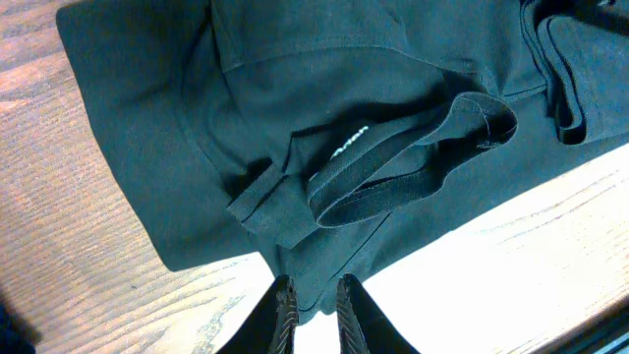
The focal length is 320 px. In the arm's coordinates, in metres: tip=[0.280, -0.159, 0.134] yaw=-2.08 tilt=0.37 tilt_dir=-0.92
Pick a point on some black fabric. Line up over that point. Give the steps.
Black fabric: at (317, 127)
Spot straight below the gripper: (288, 209)
Offset right in the image ~ 0.020 m
Offset up in the image ~ 0.052 m
Image right, in the arm's axes = (cos(yaw), sin(yaw)) = (cos(-2.08), sin(-2.08)) = (-0.487, -0.873)
Image up, in the arm's axes = (-sin(yaw), cos(yaw)) = (0.873, -0.487)
Move = offset right * image right + offset up * image up = 0.020 * (-0.487, -0.873) + 0.052 * (0.873, -0.487) = (0.036, -0.043) m
New position = tip + move = (0.280, -0.159) + (0.036, -0.043) = (0.316, -0.202) m
Distance to move = sqrt(0.036**2 + (-0.043)**2) = 0.056 m
Already lined up (within 0.02 m)? 0.056 >= 0.02, so no
